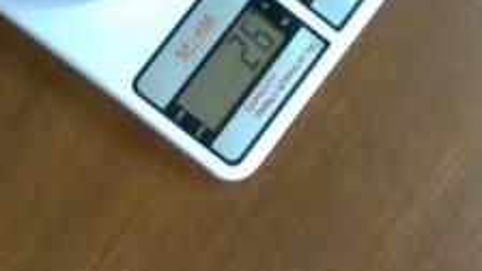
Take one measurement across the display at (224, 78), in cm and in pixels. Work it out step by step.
Real span ≈ 5.1 cm
Endpoints: (194, 117), (268, 22)
Apparent span = sqrt((268 - 194)^2 + (117 - 22)^2) = 120 px
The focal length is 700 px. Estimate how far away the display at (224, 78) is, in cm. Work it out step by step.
Depth = focal length * real span / apparent span = 700 * 5.1 / 120 = 29.7 cm
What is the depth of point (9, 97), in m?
0.308
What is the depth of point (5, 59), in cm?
31.0
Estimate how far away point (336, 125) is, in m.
0.309
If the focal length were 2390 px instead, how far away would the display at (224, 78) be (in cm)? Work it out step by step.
Depth = focal length * real span / apparent span = 2390 * 5.1 / 120 = 101.6 cm
